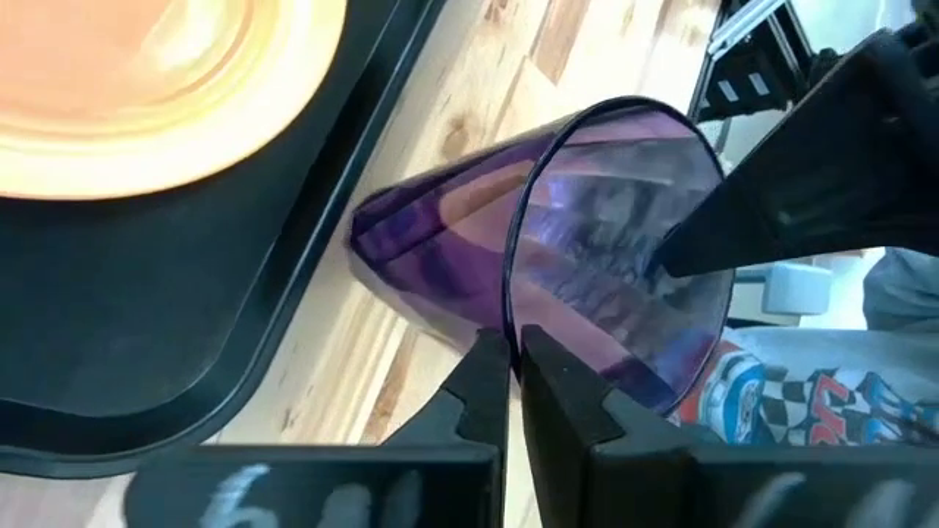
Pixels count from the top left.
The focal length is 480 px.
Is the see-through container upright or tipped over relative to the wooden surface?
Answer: It is tipped over on its side.
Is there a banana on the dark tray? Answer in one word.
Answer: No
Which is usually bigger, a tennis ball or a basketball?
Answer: A basketball is usually bigger than a tennis ball.
alignment move for the cup near (x=589, y=264)?
Answer: Slide 0.028 meters to the right and 0.002 meters up.
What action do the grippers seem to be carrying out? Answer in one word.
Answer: Grasping
